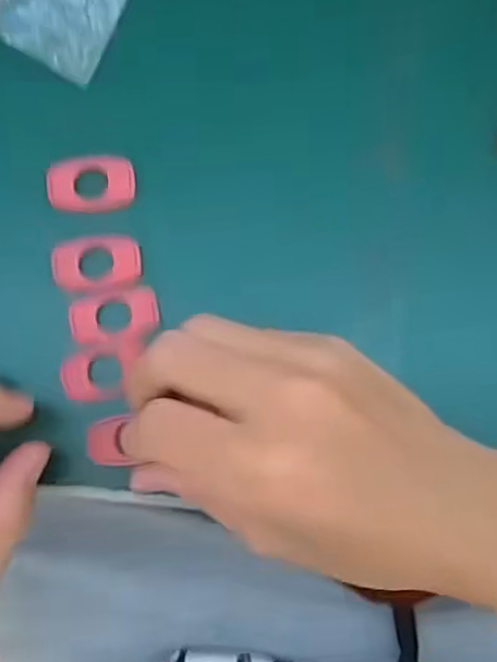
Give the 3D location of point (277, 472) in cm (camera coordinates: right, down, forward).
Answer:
(0.8, 3.8, 19.0)

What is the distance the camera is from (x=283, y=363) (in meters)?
0.205

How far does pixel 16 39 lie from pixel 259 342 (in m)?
0.137

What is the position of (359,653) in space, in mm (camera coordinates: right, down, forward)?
(61, 179, 390)

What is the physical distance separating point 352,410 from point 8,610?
281mm

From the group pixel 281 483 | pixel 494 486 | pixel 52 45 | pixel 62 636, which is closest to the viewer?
pixel 281 483

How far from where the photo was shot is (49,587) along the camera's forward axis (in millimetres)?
396

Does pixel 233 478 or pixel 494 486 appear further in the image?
pixel 494 486

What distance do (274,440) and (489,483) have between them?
0.076 m

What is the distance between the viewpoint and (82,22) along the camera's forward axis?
25.5cm

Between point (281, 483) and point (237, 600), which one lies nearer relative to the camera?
point (281, 483)

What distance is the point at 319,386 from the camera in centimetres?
20.3

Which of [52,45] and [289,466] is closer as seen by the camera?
[289,466]

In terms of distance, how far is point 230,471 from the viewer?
7.67 inches

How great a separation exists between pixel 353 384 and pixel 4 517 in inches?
4.72

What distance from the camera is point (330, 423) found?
19.9 cm

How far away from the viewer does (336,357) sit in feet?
0.720

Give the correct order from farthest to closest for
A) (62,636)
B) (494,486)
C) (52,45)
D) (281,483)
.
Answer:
1. (62,636)
2. (52,45)
3. (494,486)
4. (281,483)

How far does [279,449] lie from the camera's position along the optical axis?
19.2 cm

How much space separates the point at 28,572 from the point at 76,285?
214 millimetres

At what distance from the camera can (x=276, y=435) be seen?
0.633 ft

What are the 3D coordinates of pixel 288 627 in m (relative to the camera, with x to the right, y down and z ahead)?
(0.023, 0.170, 0.401)
